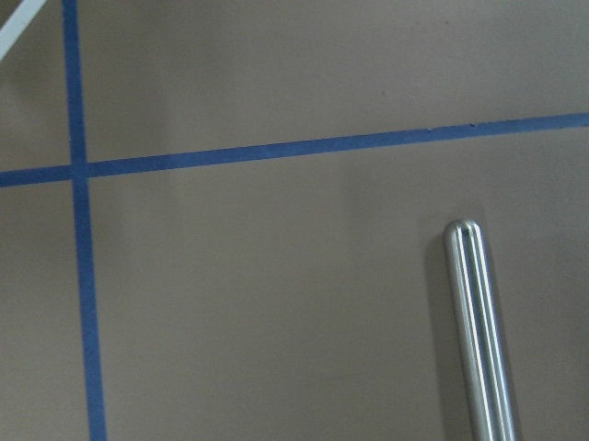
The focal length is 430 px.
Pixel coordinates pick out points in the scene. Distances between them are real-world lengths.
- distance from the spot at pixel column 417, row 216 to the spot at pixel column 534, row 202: 0.085 m.
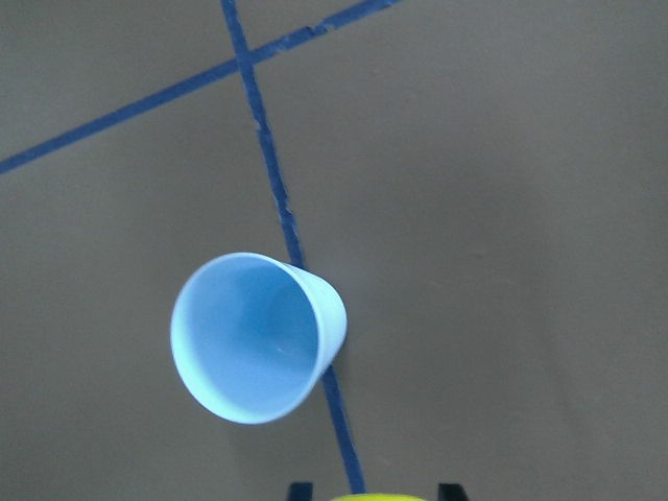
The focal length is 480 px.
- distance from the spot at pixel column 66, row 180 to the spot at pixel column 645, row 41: 0.382 m.
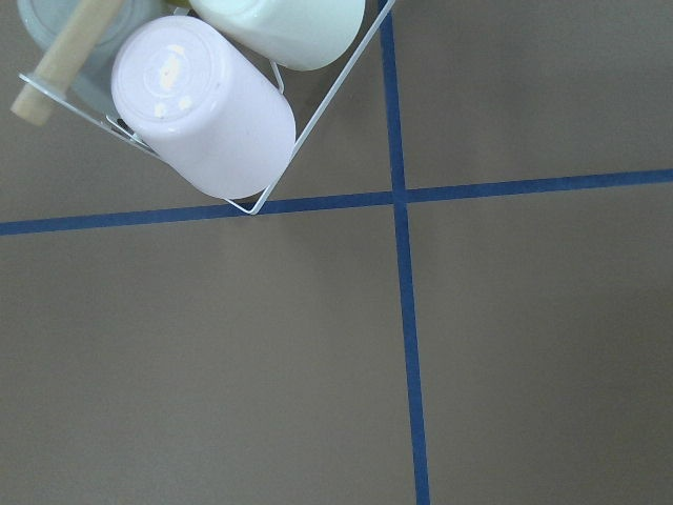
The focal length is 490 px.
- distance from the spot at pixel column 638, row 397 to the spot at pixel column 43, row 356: 0.451 m.
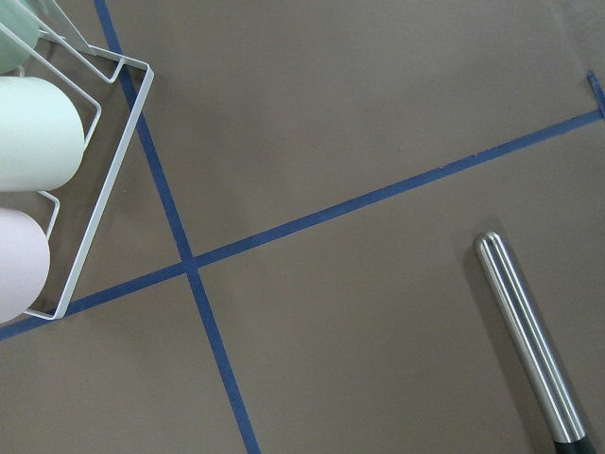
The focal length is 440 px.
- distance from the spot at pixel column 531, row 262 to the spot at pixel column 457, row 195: 0.086 m.
